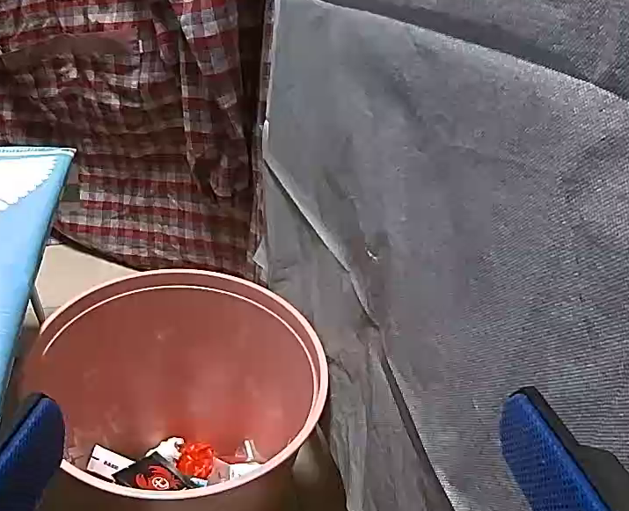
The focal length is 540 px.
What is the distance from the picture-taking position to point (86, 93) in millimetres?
792

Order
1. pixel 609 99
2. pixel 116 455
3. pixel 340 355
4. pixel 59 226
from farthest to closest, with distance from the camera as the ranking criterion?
pixel 59 226
pixel 116 455
pixel 340 355
pixel 609 99

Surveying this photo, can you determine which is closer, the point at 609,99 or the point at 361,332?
the point at 609,99

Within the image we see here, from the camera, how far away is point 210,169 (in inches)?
28.59

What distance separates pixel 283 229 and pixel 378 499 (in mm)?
303

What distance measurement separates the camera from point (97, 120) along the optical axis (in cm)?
82.4

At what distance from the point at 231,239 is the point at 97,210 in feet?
0.942

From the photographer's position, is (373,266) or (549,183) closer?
(549,183)

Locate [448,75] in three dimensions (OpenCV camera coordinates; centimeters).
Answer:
(6.1, -8.1, 22.9)

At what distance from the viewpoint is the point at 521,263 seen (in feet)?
0.619

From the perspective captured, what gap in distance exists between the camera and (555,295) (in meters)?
0.170

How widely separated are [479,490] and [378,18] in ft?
0.853

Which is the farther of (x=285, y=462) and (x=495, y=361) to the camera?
(x=285, y=462)

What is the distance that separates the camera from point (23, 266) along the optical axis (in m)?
0.415

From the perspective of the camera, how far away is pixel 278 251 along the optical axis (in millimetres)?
575

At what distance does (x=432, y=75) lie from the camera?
0.244 m

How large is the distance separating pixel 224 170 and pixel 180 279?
247 millimetres

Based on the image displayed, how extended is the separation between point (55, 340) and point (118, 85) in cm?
46.8

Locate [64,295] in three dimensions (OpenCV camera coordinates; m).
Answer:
(-0.442, 0.073, 0.887)

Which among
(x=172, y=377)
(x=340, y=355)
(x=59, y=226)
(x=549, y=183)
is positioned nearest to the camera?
(x=549, y=183)

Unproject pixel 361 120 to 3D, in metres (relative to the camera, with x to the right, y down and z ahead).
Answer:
(0.031, -0.089, 0.346)

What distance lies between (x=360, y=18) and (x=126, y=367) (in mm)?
403

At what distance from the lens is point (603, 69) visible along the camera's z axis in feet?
0.444
